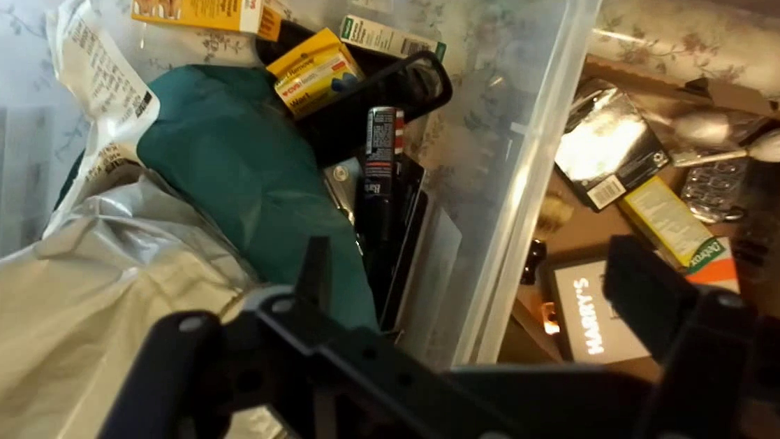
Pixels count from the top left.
If the gripper fingers can only open to 2.5 centimetres, is the yellow box near (313,71) narrow enough to fit between them? Return JSON.

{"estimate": false}

The green bag near (233,166) needs to end up where the yellow box near (313,71) is; how far left/right, up/down and forward/back should it go by the camera's axes? (Unit: centimetres) Use signs: + is right and up and forward. Return JSON.

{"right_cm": 2.4, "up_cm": 10.4, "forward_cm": 20.3}

